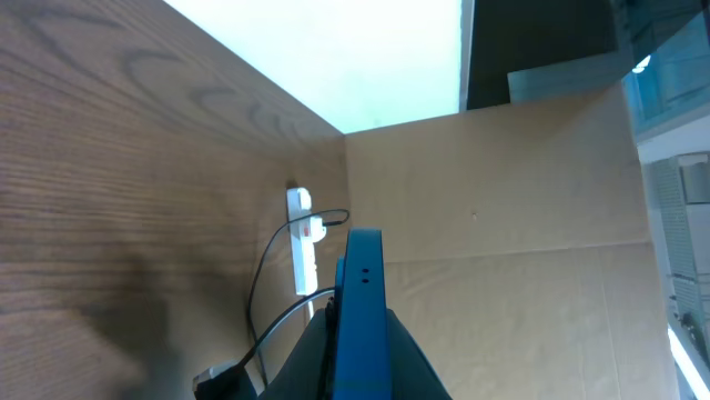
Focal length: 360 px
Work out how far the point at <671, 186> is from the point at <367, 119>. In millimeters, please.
2864
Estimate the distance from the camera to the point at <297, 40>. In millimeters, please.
565
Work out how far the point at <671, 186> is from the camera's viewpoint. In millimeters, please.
2679
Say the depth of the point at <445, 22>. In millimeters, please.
559
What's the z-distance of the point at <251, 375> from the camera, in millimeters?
519
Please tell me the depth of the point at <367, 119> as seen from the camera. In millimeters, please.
1019
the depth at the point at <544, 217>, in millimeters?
935
